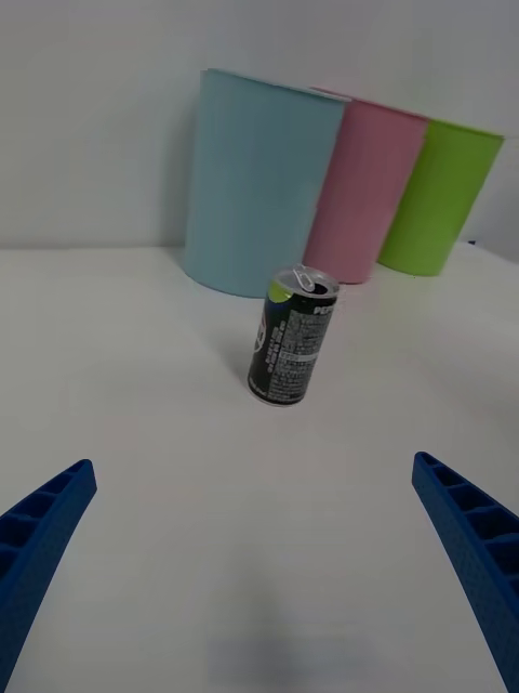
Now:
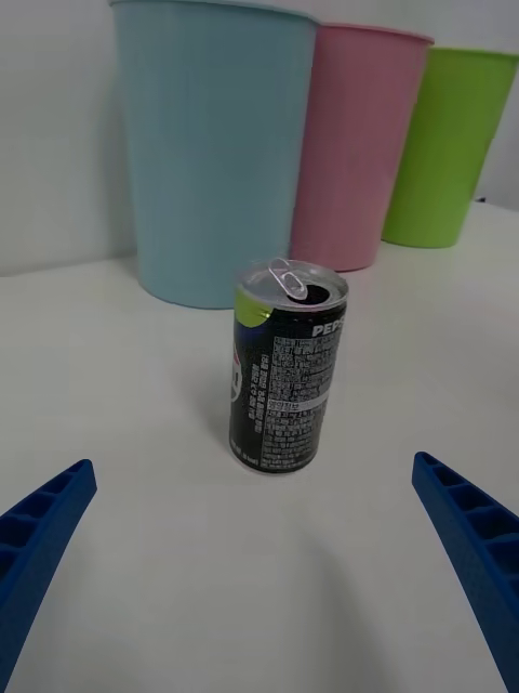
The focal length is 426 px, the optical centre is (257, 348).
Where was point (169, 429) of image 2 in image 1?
[207, 368]
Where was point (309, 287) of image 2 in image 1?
[316, 284]
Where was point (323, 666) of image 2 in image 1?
[293, 497]
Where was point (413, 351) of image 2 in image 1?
[384, 347]
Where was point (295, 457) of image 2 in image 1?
[291, 394]
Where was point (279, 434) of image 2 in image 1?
[283, 375]
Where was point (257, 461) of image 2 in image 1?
[266, 393]
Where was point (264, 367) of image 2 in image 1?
[281, 329]
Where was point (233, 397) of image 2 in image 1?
[256, 349]
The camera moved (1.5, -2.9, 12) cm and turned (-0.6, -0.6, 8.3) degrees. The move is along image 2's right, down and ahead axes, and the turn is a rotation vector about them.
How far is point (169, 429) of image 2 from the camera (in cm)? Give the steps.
Match in image 1: (207, 368)
Lens distortion: small
Without the rotation = (207, 368) rotated by (0.6, 0.6, -8.3) degrees = (215, 370)
Shift in y = 370 - 429 = -59 px
Pixels from centre = 370 - 348 = 22 px
Depth = (focal length * move down - pixels from centre * move ahead) / shift = (426 * (-2.9) - 22 * 12) / (-59) = (-1235.4 - 264) / (-59) = -1499.4 / (-59) = 25.4 cm
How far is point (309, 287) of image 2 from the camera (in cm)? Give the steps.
Match in image 1: (316, 284)
Lens distortion: small
Without the rotation = (316, 284) rotated by (0.6, 0.6, -8.3) degrees = (310, 271)
Shift in y = 271 - 287 = -16 px
Pixels from centre = 271 - 348 = -77 px
Depth = (focal length * move down - pixels from centre * move ahead) / shift = (426 * (-2.9) - (-77) * 12) / (-16) = (-1235.4 - (-924)) / (-16) = -311.4 / (-16) = 19.5 cm
